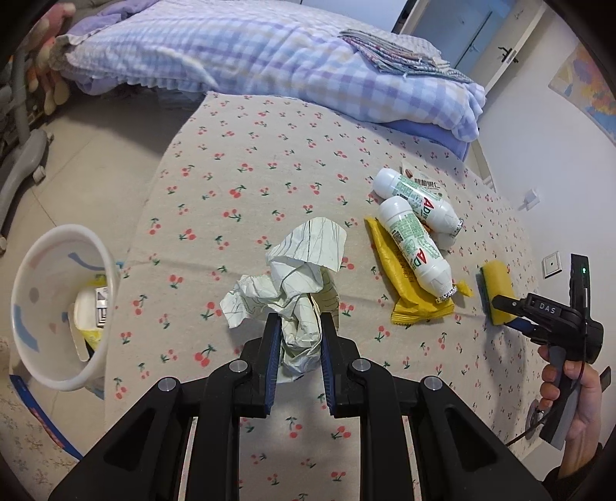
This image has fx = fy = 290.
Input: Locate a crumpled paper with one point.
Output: column 292, row 278
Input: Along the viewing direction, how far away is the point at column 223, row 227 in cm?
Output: 20.7cm
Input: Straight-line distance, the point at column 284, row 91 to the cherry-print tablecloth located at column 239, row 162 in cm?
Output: 21.6cm
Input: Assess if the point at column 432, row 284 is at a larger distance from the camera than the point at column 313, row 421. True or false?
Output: true
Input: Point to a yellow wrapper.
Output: column 407, row 292
